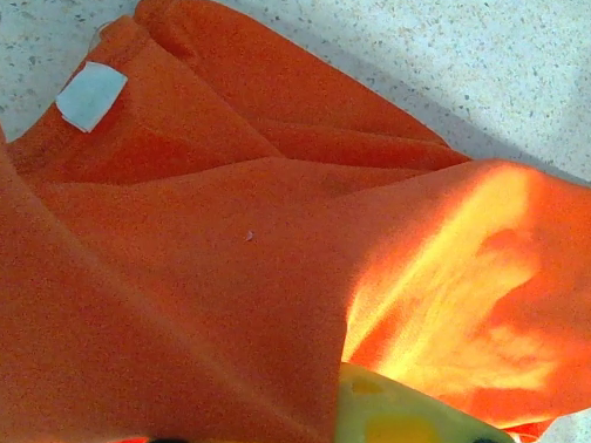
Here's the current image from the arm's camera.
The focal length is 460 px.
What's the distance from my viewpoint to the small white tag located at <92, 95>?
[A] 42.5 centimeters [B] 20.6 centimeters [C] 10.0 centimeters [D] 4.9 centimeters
[B] 20.6 centimeters
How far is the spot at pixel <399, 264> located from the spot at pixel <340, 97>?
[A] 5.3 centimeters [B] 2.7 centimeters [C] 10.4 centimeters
[C] 10.4 centimeters
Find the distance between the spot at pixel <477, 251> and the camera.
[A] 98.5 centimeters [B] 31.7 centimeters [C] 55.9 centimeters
[B] 31.7 centimeters
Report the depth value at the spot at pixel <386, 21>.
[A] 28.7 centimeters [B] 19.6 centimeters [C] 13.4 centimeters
[A] 28.7 centimeters
